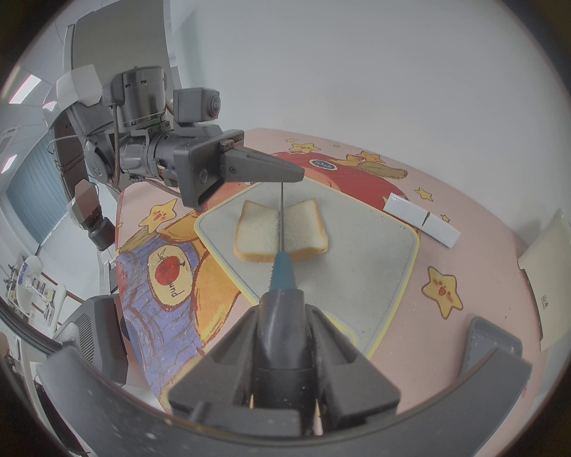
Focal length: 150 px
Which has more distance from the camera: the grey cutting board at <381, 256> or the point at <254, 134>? It's the point at <254, 134>.
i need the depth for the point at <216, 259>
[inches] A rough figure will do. I'd estimate 7 in.
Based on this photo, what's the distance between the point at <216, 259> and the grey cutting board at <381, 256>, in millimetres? I get 189 mm.
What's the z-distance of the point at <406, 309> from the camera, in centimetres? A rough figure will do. 12 cm, roughly.
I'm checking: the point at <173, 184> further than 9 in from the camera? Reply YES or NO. NO
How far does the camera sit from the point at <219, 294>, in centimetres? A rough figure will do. Looks like 14 cm.
